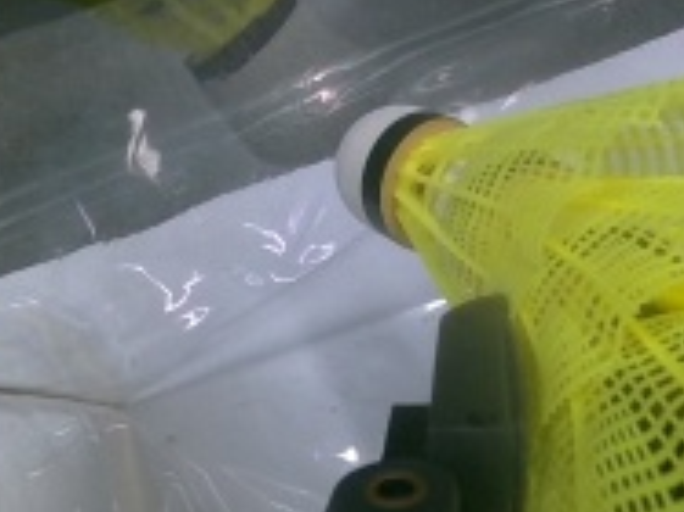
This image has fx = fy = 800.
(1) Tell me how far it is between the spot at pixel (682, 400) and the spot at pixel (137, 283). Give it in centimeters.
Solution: 22.0
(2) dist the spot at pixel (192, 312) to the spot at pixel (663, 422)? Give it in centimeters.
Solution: 20.2
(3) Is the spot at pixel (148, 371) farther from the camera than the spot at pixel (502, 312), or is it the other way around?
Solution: spot at pixel (148, 371)
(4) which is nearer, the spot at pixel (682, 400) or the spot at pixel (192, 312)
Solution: spot at pixel (682, 400)
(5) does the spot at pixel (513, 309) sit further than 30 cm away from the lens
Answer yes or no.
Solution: no
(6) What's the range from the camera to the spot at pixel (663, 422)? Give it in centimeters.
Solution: 7.9
